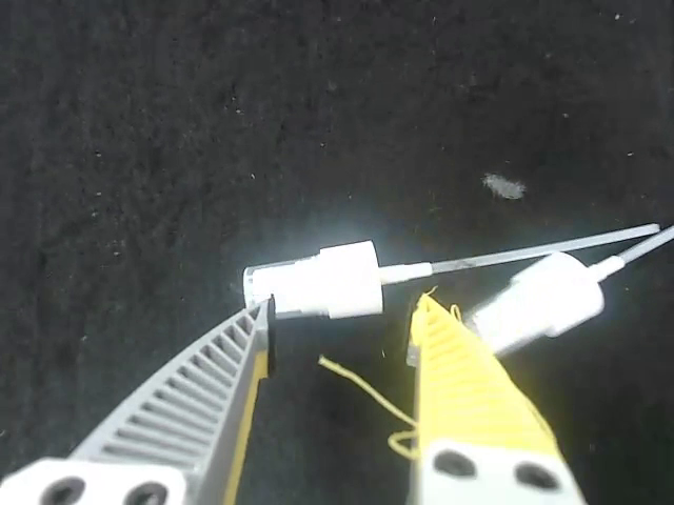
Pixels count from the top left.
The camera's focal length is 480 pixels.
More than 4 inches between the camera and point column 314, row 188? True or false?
True

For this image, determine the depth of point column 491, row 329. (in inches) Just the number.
6.0

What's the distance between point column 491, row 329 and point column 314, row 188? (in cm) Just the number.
7.3

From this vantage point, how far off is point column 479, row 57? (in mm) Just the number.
170

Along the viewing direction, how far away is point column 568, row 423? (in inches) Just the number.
6.3

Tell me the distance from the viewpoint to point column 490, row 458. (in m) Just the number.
0.076

